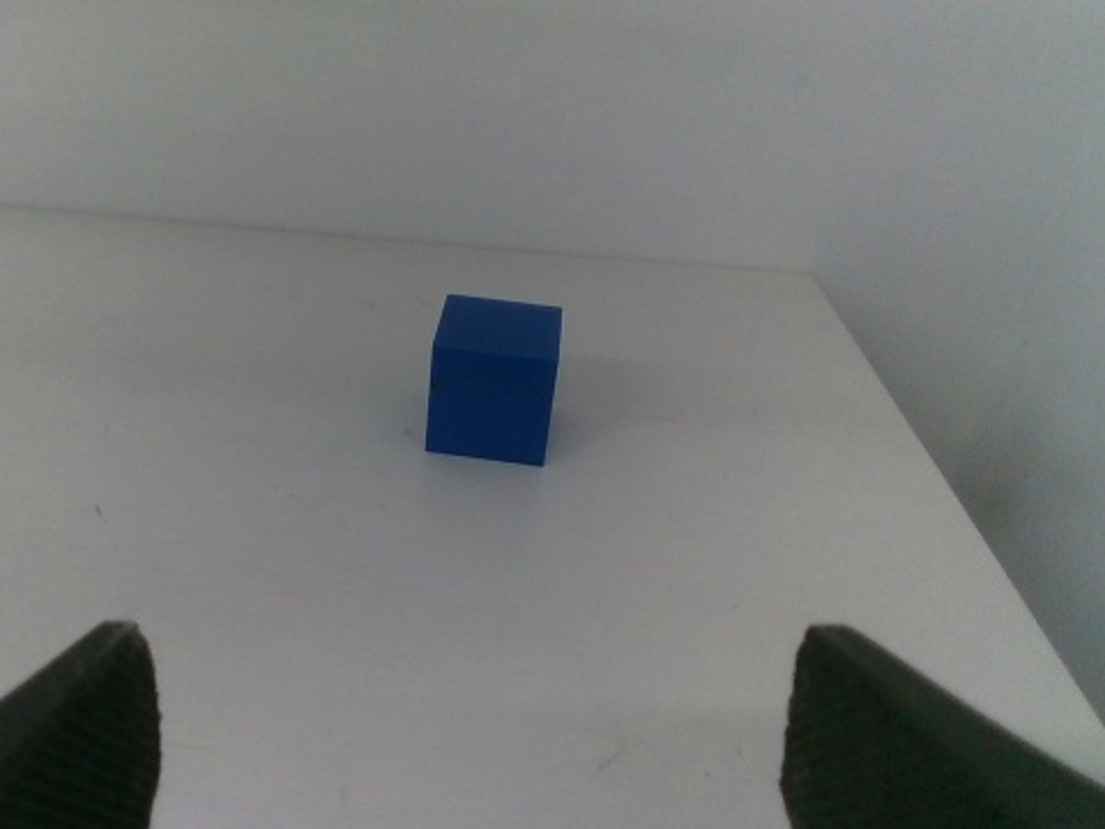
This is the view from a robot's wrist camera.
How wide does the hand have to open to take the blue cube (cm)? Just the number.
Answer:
4.9
